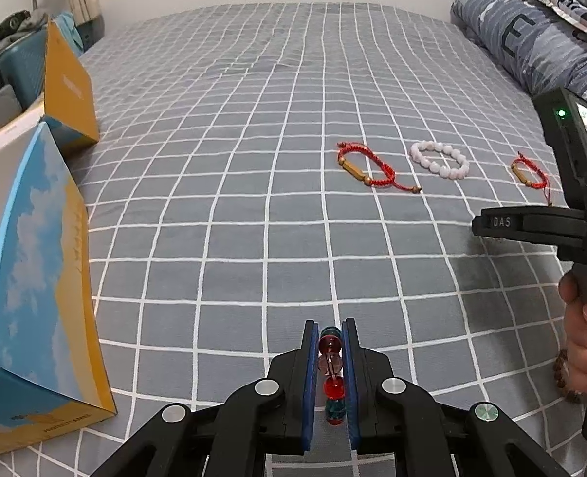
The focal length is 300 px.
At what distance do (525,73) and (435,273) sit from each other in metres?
0.78

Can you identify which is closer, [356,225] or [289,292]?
[289,292]

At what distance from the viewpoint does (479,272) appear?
8.73 inches

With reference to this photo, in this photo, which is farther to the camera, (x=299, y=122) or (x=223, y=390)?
(x=299, y=122)

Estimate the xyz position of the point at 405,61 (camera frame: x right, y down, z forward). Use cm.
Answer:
(26.1, -44.5, 61.1)

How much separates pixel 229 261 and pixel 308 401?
0.17 metres

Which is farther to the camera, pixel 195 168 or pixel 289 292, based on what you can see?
pixel 195 168

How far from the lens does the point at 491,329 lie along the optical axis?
0.618ft

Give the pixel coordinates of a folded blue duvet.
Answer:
[574, 66]

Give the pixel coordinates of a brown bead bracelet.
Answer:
[561,378]

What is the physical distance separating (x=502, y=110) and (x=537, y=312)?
1.589 ft

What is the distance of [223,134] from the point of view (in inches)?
14.30

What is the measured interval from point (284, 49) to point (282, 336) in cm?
67.9

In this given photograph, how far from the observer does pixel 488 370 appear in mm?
168

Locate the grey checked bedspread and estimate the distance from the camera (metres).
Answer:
[243,212], 0.266 metres

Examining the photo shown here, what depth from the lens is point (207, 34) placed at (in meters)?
0.73

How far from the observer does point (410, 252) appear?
235 millimetres

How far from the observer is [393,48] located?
2.179 feet

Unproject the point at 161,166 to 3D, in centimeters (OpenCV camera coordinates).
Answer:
(-15.5, -8.5, 31.9)

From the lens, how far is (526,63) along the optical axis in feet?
1.69
